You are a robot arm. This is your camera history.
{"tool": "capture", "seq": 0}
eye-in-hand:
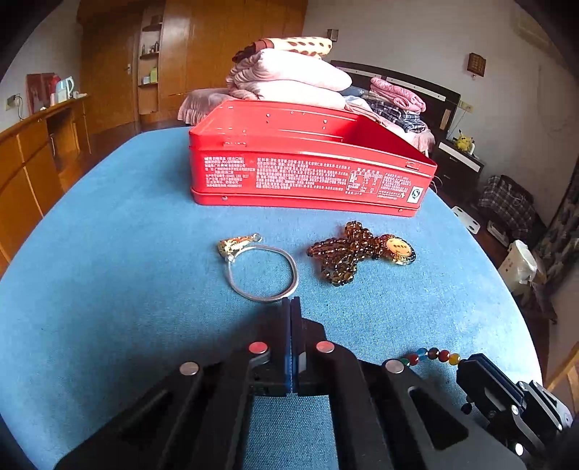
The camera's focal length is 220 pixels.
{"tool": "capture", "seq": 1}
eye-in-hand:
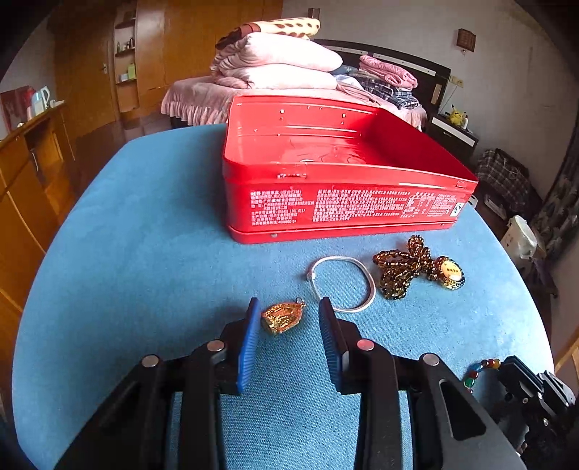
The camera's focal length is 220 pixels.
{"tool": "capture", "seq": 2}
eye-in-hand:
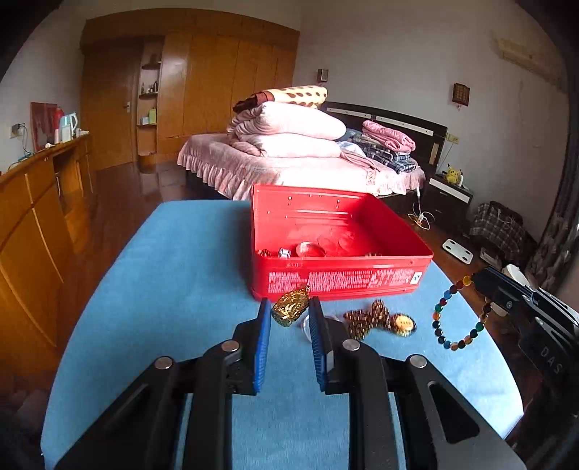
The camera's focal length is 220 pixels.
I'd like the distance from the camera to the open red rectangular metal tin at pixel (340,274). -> Roughly 24.9 cm from the viewpoint.
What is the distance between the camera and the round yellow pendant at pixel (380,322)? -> It's about 23.8 cm away.
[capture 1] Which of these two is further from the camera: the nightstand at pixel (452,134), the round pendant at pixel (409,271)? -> the nightstand
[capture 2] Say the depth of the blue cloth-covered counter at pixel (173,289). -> I'd estimate 25.3 cm.
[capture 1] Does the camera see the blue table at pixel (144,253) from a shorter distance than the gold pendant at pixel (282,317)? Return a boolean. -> False
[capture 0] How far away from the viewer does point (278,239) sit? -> The depth is 17.1 cm.
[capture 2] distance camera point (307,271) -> It's 23.8 cm away.
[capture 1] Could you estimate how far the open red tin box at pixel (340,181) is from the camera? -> Around 13.7 cm.
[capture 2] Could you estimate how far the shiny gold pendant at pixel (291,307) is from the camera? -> It's 12.3 cm away.
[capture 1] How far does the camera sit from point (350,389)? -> 6.4 cm.
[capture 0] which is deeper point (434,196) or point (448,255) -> It would be point (434,196).
